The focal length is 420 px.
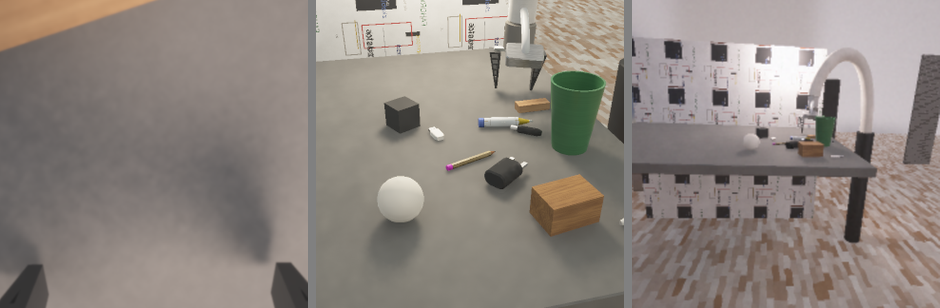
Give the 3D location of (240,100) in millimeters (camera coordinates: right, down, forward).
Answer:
(21, -13, 103)

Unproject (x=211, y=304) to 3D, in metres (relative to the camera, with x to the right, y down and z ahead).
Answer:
(0.019, 0.049, 0.137)

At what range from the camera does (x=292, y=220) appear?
122 millimetres

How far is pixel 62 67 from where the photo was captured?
0.318 feet

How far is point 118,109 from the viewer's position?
0.103 metres

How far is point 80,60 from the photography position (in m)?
0.096

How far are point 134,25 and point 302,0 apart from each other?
1.47 inches

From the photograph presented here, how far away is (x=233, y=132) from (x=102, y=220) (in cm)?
4.4

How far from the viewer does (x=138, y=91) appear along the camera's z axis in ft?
0.330

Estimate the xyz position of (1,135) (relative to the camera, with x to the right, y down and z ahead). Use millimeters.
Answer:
(-38, -4, 104)

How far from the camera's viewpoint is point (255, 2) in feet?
0.302

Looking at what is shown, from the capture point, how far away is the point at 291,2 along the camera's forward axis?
0.304ft

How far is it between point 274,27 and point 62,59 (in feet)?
0.159

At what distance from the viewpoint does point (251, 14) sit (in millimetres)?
93

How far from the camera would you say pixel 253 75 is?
0.100 m
